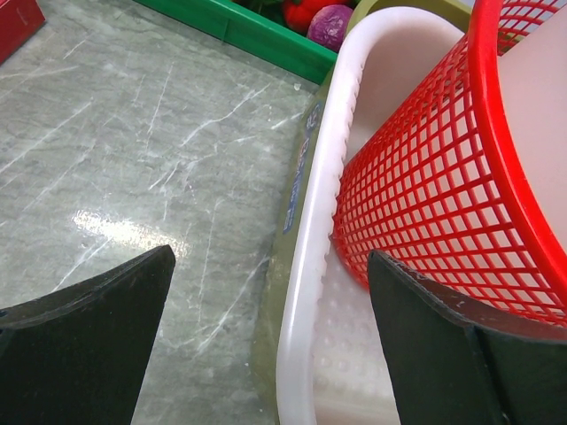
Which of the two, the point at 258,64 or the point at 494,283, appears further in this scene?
the point at 258,64

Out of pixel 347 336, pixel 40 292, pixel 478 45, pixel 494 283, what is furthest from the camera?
pixel 347 336

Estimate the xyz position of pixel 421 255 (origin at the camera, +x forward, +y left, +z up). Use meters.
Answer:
(0.223, -0.090, -0.026)

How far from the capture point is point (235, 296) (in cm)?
34.0

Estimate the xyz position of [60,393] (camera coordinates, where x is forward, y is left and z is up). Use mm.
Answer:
(76, 49, -40)

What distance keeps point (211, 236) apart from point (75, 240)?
0.120 m

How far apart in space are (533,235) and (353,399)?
252 mm

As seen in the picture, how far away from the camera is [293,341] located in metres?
0.168

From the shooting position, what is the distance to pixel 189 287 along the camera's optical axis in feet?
1.075

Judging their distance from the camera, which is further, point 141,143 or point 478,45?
point 141,143

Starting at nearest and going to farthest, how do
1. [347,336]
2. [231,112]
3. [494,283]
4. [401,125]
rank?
1. [494,283]
2. [401,125]
3. [347,336]
4. [231,112]

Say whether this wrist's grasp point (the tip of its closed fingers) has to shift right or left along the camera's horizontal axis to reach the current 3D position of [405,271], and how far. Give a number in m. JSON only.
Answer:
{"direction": "right", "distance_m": 0.047}

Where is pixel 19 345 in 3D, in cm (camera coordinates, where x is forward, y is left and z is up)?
(6.4, 4.9, -2.4)

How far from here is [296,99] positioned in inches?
16.25

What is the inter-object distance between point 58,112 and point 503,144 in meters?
0.359

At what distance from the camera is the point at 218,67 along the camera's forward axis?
15.28 inches

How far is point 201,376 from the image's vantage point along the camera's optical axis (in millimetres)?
314

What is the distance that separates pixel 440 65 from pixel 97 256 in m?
0.306

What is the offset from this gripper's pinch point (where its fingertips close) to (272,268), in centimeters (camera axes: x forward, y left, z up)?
(19.3, 0.4, -3.5)

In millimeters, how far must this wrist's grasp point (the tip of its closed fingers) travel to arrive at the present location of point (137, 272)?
54

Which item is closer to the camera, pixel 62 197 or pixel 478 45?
pixel 478 45

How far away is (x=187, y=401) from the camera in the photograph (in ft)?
1.004

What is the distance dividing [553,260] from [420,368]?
0.271ft

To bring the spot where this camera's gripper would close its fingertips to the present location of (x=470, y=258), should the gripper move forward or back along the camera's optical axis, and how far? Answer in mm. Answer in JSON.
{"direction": "forward", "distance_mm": 32}

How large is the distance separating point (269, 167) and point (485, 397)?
0.333 metres

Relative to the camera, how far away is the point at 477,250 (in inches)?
6.85

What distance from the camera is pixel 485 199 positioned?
0.536 feet
